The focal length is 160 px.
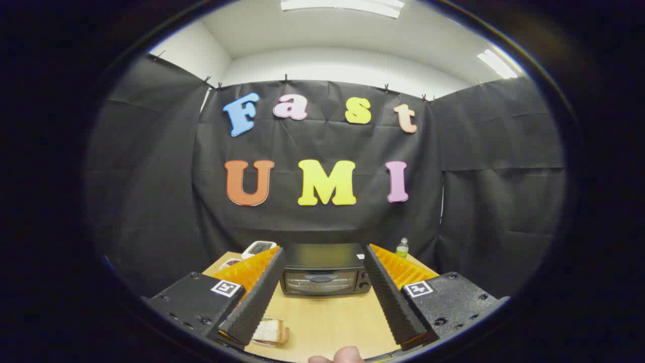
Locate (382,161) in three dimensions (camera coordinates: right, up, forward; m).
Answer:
(0.371, 0.166, 1.033)

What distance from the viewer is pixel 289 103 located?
961 mm

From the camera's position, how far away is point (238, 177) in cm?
89.2

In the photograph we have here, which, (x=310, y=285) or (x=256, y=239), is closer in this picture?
(x=310, y=285)

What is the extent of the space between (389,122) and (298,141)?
68.2 cm

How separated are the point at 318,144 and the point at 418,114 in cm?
92.6

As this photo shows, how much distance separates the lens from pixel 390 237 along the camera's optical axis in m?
1.004

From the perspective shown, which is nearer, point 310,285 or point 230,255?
point 310,285

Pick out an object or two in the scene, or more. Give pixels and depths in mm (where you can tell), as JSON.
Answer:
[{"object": "small green-capped bottle", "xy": [402, 248], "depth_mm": 677}, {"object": "clear wrap", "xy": [271, 333]}, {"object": "black toaster oven", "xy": [324, 272], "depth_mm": 481}, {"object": "wooden table", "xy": [333, 317]}, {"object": "screen", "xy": [258, 248], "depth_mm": 670}]

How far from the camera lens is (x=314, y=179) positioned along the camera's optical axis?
38.10 inches

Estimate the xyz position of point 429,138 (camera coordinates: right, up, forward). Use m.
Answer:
(0.834, 0.421, 1.086)

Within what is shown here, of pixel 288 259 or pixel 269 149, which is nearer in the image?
pixel 288 259

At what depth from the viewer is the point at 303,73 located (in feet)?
3.283

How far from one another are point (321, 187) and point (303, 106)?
637mm

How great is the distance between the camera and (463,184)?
2.847 ft

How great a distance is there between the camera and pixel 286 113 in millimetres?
956

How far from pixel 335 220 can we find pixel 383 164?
52.0 cm

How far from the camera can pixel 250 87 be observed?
3.028 feet
